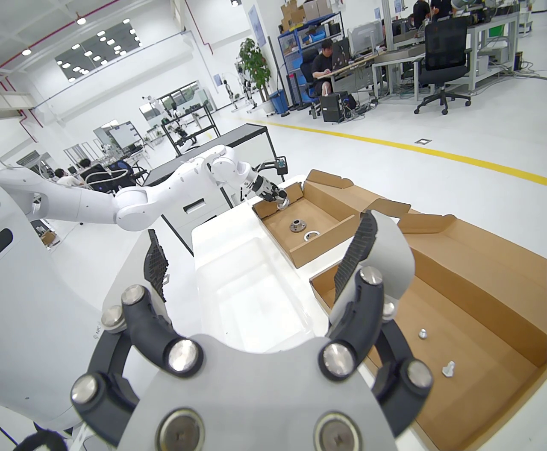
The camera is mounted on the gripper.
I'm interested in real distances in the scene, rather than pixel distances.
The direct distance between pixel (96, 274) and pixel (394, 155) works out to 12 ft.
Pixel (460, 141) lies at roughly 6 ft from the camera.
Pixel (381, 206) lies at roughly 2 ft from the camera.
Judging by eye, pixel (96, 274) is 8 ft from the camera.
